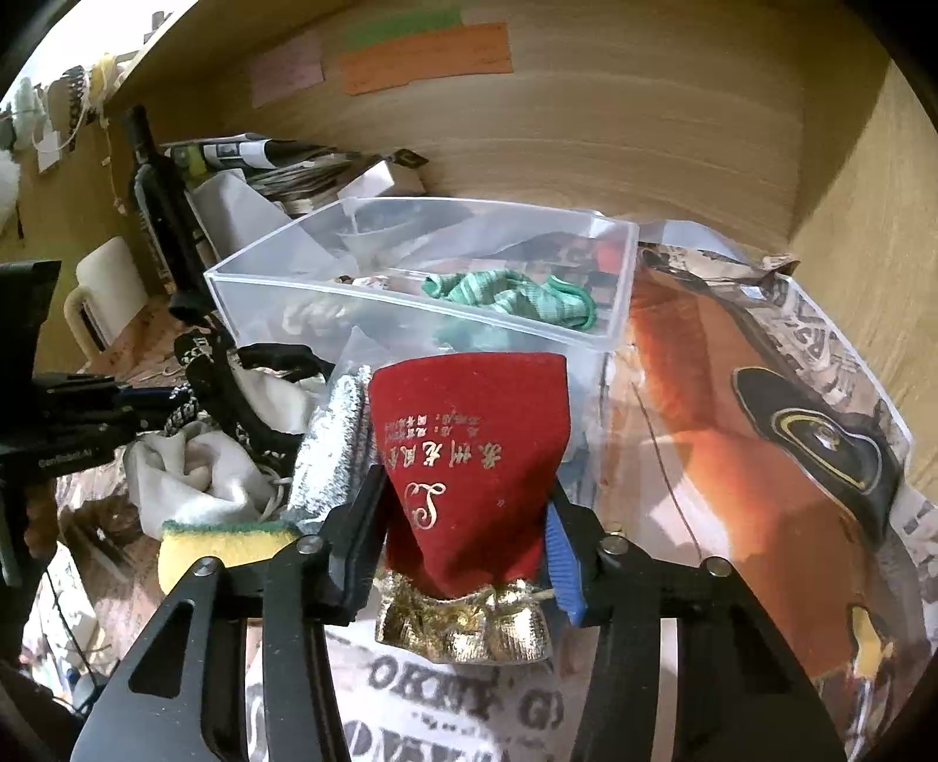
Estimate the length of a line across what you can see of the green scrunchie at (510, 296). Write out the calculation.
Real size: about 10.7 cm
Opposite edges: (437, 274), (596, 310)
Size in pixels = sqrt((596 - 437)^2 + (310 - 274)^2) = 163 px
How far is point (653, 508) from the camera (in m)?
0.13
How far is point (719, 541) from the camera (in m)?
0.11
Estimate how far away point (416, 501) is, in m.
0.09
